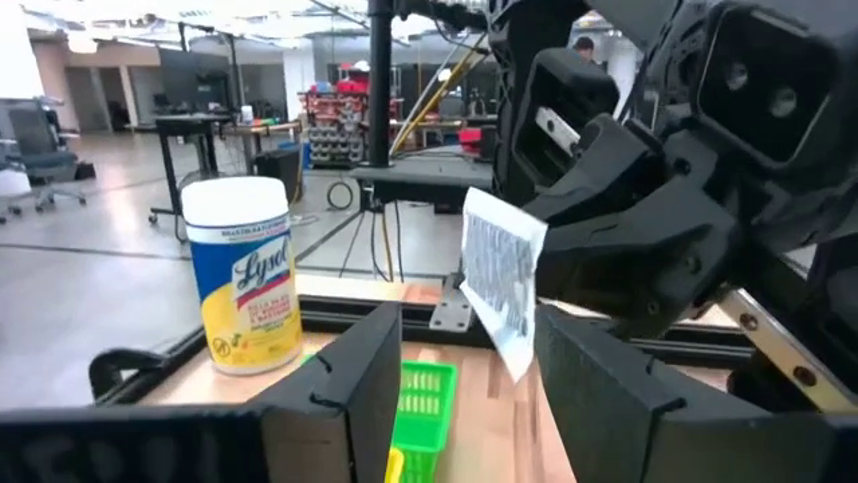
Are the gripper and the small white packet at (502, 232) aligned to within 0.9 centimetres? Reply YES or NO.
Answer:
NO.
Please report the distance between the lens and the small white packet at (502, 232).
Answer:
11.7 centimetres.
